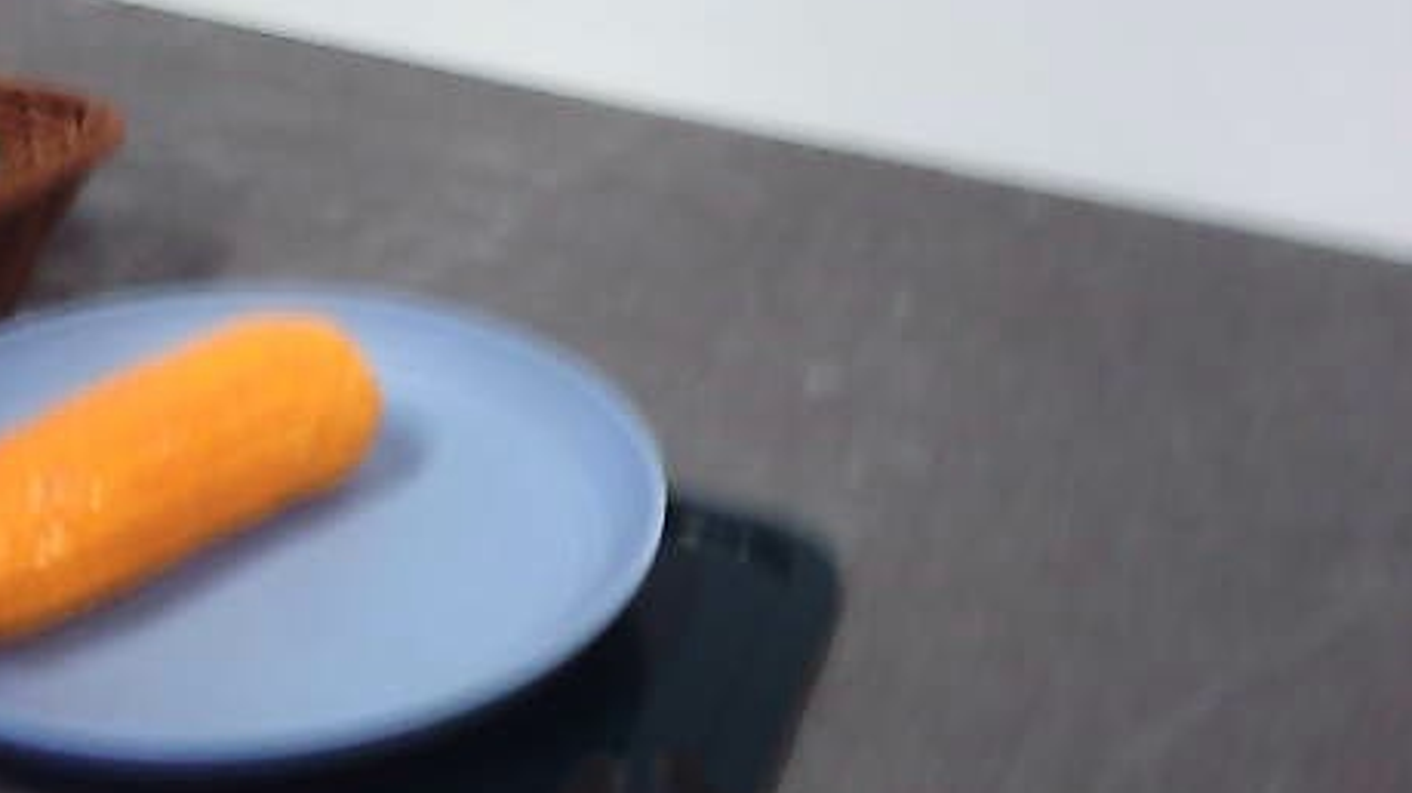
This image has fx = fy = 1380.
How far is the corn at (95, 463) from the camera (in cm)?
32.0
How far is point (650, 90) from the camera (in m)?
0.74
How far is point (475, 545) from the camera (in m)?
0.36
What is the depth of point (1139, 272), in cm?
61.3
